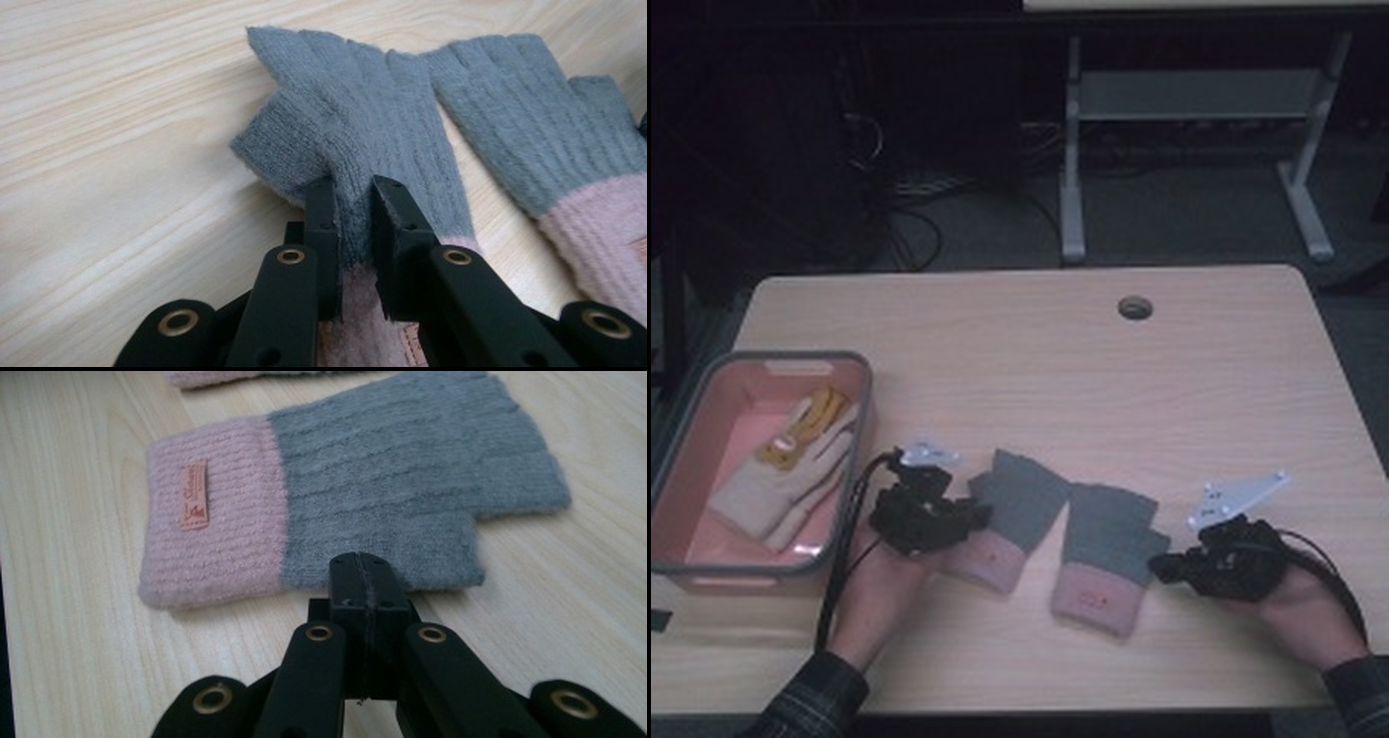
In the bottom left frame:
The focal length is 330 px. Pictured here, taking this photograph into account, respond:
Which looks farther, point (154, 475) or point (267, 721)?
point (154, 475)

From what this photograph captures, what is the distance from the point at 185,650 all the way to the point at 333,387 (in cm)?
13.7

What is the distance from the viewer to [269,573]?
0.118m

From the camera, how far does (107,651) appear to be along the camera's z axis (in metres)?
0.125

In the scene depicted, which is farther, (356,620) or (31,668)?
(31,668)

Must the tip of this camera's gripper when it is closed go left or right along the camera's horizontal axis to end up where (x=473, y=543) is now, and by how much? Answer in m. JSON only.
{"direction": "right", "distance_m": 0.042}

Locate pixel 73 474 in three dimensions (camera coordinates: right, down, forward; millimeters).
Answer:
(-128, -41, 169)

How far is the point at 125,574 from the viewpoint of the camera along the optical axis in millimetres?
138

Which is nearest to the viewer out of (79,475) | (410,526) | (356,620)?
(356,620)

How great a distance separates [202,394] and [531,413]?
0.161 m

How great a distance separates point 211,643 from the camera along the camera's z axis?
120 millimetres

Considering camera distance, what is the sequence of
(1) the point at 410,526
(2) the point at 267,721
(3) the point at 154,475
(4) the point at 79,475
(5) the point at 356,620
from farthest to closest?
1. (4) the point at 79,475
2. (3) the point at 154,475
3. (1) the point at 410,526
4. (5) the point at 356,620
5. (2) the point at 267,721

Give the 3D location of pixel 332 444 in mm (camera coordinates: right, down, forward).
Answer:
(4, -44, 134)

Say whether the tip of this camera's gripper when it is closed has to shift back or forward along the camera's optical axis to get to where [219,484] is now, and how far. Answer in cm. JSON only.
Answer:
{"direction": "forward", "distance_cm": 2.0}

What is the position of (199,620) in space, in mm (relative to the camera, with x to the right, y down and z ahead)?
(-46, 25, 124)

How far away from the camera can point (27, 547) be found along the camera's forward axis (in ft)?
0.504

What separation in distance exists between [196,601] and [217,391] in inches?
4.69

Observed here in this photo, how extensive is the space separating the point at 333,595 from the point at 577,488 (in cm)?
11.1

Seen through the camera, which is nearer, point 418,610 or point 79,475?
point 418,610

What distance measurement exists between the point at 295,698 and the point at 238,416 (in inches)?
5.99

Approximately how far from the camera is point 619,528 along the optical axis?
0.379ft

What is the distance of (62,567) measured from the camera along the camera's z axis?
5.73 inches

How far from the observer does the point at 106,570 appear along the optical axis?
141mm

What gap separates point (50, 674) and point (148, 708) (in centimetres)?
4.5

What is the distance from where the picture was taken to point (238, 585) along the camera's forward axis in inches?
4.69

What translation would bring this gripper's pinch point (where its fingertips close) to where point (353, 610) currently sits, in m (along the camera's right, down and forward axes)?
(-0.002, 0.006, -0.041)

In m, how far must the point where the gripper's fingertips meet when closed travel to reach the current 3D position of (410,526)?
0.026
